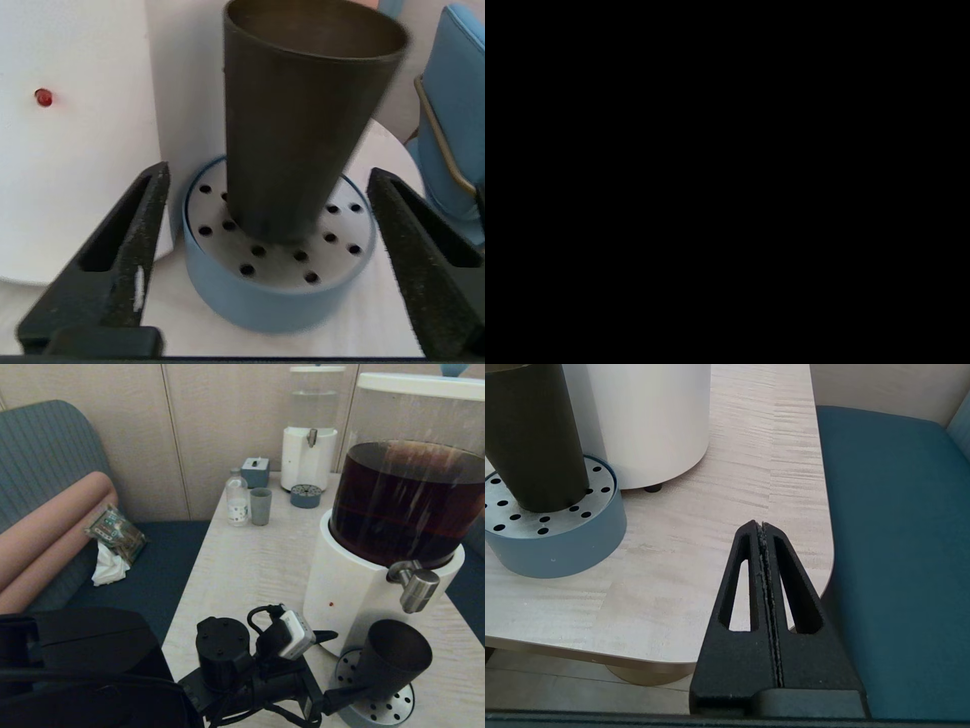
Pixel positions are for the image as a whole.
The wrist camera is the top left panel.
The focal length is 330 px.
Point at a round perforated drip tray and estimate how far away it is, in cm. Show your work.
Position in the image: (264, 304)
Edges: (185, 237), (368, 263)
Size in pixels = √((368 - 185)² + (263 - 237)²) = 185 px
Physical size ≈ 10.7 cm
Distance = focal length · physical size / size in pixels = 330 · 10.7 / 185 = 19.1 cm
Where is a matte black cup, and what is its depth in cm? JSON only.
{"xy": [298, 127], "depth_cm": 13.3}
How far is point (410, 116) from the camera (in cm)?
112.6
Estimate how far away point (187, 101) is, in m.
0.174
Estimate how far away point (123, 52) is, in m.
0.126
